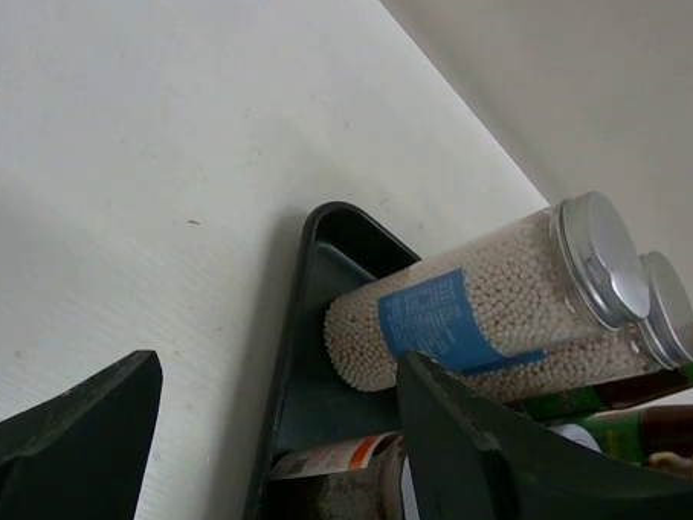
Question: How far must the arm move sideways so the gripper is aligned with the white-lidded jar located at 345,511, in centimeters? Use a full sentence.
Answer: Seen from the wrist camera, the white-lidded jar located at 345,511 is offset from the fingertips by 2.4 centimeters to the right.

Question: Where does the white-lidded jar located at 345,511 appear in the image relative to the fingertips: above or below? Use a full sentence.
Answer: The white-lidded jar located at 345,511 appears below the fingertips in the image.

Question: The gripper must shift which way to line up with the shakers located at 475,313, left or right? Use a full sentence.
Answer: With respect to the fingers, the shakers located at 475,313 is located on the right.

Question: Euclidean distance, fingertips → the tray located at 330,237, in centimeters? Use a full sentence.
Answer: Measured at the fingertips, my distance to the tray located at 330,237 is 21.4 centimeters.

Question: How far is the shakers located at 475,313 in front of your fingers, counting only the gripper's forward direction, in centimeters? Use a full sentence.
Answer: Looking down the gripper's axis, the fingertips are behind the shakers located at 475,313 by 8.1 centimeters.

